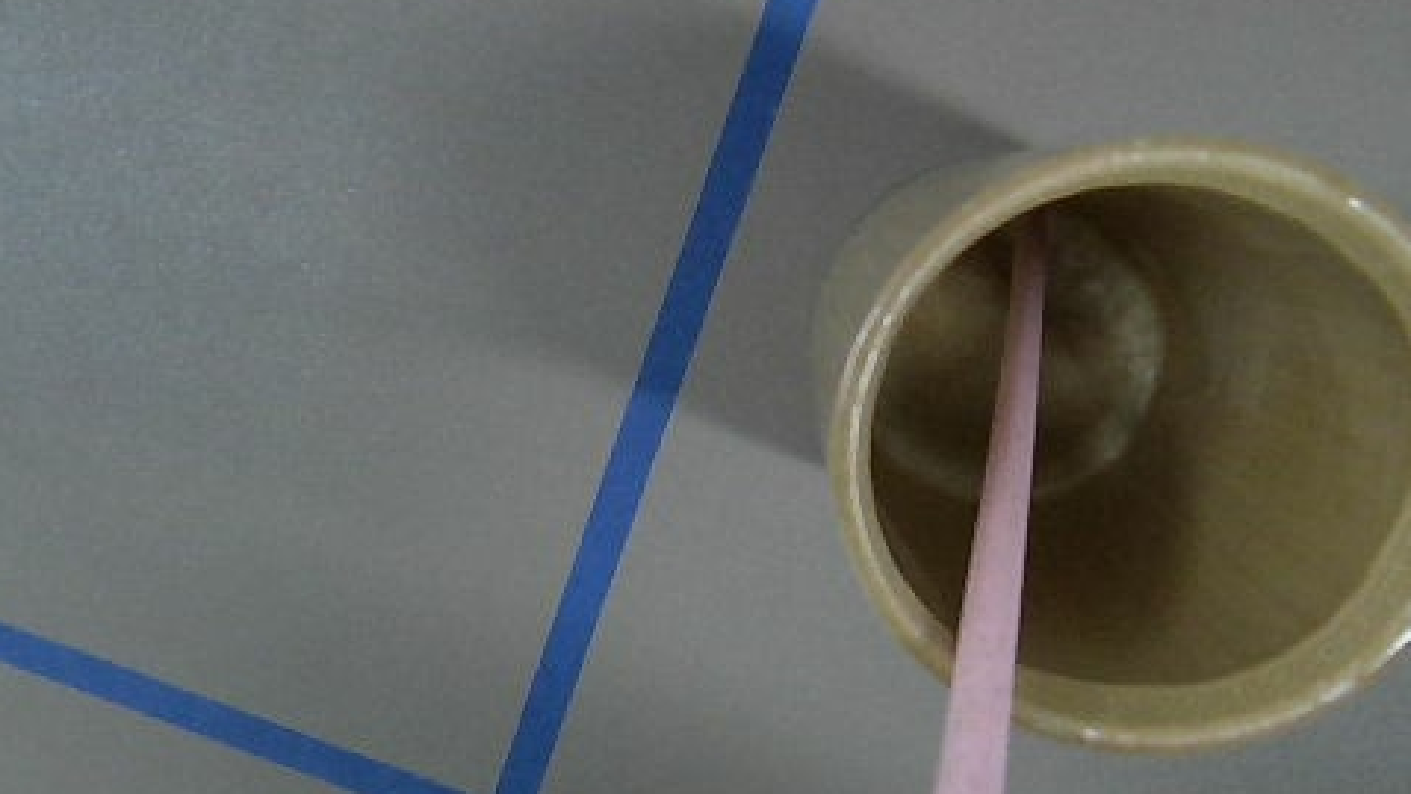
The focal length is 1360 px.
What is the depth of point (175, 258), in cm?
31.5
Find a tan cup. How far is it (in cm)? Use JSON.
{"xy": [1264, 414], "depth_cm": 23.1}
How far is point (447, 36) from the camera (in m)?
0.299
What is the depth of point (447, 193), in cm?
30.5
